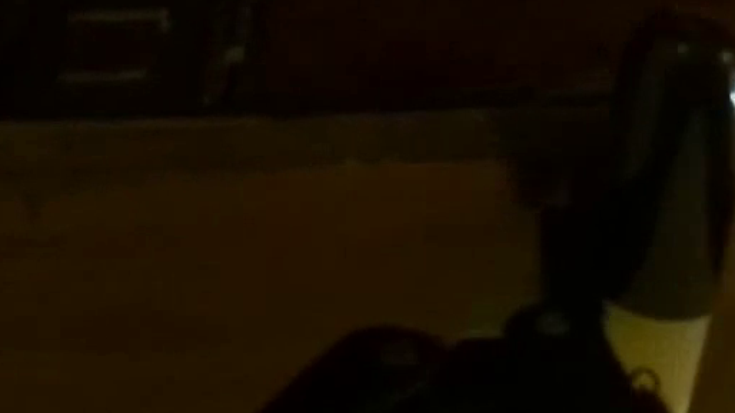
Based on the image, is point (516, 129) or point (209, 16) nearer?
point (516, 129)

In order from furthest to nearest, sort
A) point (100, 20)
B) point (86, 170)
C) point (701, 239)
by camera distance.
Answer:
point (100, 20) > point (86, 170) > point (701, 239)

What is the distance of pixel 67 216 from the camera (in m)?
0.17

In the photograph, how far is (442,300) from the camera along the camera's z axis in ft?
0.58

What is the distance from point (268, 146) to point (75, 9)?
0.07 metres

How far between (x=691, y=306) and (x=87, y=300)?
9.6 centimetres

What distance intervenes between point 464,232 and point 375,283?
18 mm

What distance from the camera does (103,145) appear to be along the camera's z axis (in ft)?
0.54

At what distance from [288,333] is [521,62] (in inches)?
2.46

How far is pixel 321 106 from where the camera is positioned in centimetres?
17.3

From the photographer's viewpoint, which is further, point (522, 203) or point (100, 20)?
point (100, 20)

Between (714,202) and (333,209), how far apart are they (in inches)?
2.38

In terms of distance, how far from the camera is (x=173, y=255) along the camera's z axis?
172 millimetres

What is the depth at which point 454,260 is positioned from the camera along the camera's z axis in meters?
0.17

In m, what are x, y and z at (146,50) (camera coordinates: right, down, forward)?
(-0.041, -0.030, 0.203)

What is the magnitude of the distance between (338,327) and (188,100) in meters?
0.05

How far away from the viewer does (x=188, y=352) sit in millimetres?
185

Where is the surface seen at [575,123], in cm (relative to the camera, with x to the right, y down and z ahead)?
(3.3, -1.3, 16.2)

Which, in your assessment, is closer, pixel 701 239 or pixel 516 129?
pixel 701 239

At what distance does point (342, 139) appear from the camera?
16.3 cm

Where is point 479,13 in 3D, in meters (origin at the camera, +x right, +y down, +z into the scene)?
(0.022, -0.037, 0.200)

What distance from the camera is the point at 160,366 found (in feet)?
0.61

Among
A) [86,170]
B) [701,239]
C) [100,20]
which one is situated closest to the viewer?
[701,239]
